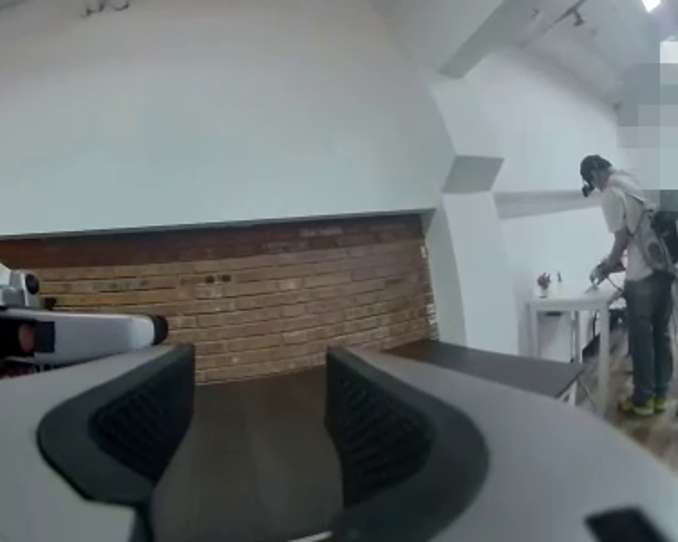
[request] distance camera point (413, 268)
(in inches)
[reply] ~58.6 in.
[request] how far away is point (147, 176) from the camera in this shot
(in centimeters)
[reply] ~84.2 cm.
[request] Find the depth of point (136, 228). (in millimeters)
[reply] ~838 mm.
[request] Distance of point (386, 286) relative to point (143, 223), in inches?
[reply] ~45.0 in.
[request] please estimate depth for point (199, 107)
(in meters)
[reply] ~0.934 m.
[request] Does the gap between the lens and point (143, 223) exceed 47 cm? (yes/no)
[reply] Yes.
